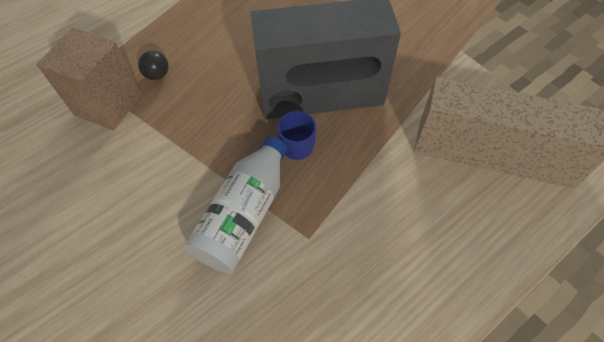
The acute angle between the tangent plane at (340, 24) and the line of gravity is 90 deg.
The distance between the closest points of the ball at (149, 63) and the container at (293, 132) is 19cm.
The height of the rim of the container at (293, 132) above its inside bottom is 4cm.
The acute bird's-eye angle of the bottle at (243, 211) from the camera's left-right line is 65 deg.
